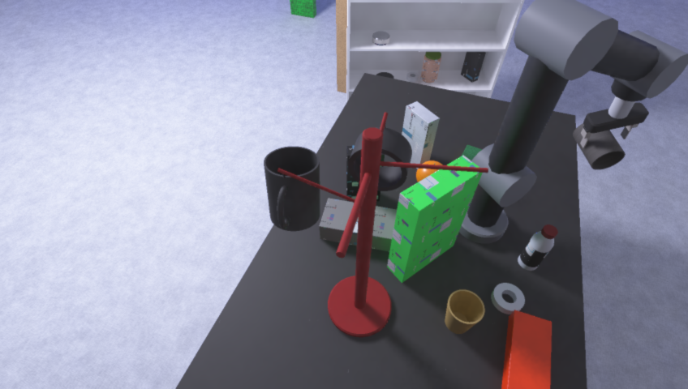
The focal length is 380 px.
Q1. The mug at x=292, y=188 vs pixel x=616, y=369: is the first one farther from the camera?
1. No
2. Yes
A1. 1

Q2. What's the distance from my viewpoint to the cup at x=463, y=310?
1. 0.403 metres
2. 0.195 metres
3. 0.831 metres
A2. 3

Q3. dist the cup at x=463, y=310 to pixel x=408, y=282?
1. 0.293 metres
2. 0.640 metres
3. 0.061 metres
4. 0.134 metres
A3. 4

